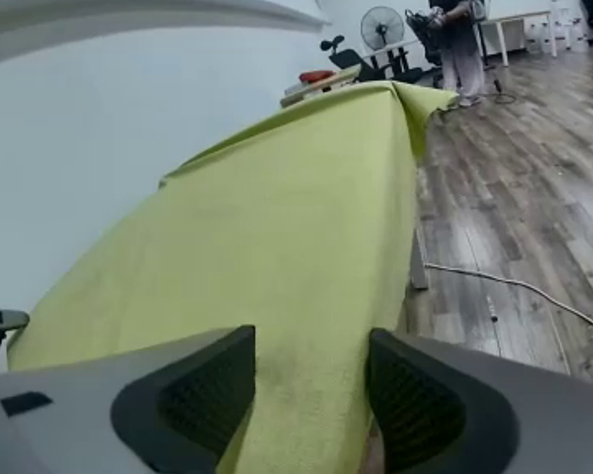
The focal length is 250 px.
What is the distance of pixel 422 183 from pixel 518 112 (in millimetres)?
1288

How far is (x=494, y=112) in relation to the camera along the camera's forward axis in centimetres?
163.6

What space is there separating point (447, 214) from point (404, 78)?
162.9 centimetres

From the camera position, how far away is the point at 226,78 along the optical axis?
1.22 metres

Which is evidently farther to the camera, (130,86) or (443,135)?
(443,135)

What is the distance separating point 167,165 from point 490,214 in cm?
145.7

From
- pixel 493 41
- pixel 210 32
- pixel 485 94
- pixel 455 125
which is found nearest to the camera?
pixel 210 32

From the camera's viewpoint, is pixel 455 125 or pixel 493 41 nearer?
pixel 455 125

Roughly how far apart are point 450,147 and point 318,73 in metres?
1.24

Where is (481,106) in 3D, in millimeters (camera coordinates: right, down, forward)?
(1798, -1249, 1827)

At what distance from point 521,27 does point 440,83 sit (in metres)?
2.26

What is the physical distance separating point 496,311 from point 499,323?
4.8 centimetres

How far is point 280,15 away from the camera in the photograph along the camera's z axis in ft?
6.40

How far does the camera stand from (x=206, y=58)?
1.08 metres

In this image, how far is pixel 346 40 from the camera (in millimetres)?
3604

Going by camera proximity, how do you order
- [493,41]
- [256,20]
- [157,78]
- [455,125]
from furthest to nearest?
1. [493,41]
2. [455,125]
3. [256,20]
4. [157,78]

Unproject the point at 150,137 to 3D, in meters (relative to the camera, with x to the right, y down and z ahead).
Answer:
(-0.549, -0.356, 0.816)

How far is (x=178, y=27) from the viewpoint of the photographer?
2.987 ft

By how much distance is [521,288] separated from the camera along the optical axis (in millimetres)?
705

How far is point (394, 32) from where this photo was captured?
3099mm

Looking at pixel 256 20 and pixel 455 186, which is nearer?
pixel 455 186

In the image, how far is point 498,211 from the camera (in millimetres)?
989

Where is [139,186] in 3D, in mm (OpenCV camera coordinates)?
(-542, -160, 773)
